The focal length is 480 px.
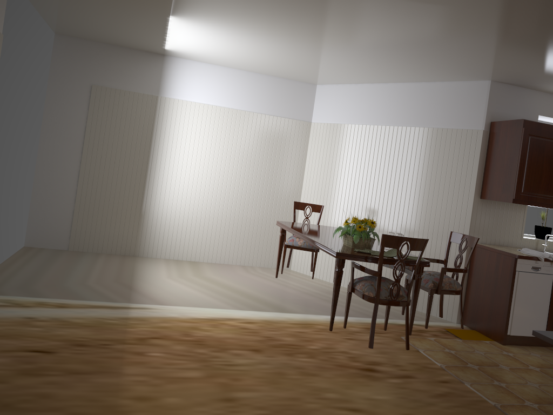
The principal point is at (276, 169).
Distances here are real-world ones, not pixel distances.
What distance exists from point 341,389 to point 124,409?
1.28m

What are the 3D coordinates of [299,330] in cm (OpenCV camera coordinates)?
(19, 130, 385)

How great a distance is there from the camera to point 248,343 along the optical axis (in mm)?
3422

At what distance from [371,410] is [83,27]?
4.45 meters

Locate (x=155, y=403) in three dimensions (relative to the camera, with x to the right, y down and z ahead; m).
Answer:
(-0.61, 1.18, 2.41)

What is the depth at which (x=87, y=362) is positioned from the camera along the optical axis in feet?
9.07

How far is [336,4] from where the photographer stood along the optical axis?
3302mm

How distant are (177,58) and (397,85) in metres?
2.63

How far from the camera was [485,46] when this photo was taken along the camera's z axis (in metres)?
3.75

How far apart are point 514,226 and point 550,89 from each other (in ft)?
4.67

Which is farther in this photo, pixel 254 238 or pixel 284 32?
pixel 254 238

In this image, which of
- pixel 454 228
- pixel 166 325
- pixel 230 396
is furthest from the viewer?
pixel 454 228

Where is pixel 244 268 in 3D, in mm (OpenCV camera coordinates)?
(-391, 1233, 5915)

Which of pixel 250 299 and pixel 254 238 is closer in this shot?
pixel 250 299

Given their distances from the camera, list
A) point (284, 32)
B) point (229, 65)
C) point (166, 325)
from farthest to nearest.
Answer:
point (229, 65)
point (284, 32)
point (166, 325)

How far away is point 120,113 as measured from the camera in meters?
5.65

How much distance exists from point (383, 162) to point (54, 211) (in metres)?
3.82

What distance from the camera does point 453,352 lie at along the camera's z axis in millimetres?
3844

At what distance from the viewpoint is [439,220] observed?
498 cm

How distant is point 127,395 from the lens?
2.46m

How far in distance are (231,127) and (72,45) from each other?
81.1 inches

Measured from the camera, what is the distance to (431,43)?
3.87 meters

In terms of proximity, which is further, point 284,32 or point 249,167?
point 249,167
